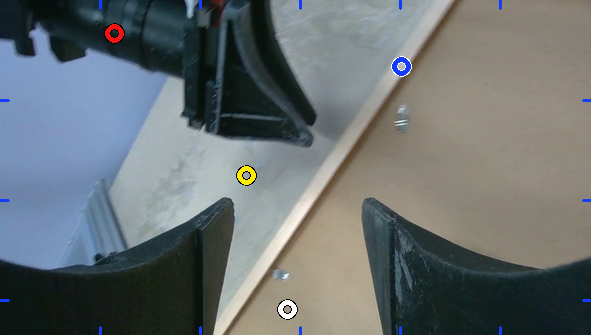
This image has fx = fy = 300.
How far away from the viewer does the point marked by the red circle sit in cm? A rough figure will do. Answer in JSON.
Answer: {"answer_cm": 19}
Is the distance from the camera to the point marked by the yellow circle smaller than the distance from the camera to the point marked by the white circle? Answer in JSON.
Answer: {"answer": false}
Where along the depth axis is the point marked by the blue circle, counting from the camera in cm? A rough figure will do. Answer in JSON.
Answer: {"answer_cm": 24}
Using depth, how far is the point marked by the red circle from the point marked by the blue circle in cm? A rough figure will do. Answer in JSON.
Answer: {"answer_cm": 20}
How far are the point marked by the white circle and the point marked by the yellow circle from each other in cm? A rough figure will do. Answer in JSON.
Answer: {"answer_cm": 15}
